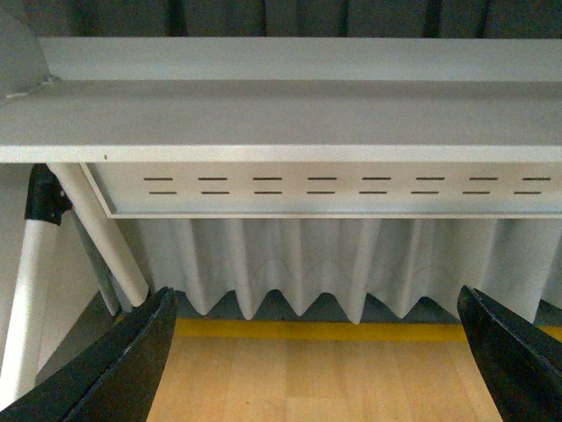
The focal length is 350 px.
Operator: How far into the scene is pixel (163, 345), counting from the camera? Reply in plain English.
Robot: It's 9.0 cm away.
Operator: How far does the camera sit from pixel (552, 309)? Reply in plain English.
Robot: 71.7 cm, roughly.
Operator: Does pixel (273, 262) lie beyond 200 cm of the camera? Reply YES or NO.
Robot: NO
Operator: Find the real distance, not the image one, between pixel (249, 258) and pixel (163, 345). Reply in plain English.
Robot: My estimate is 64.3 cm.
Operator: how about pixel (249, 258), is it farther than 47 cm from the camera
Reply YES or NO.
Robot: YES
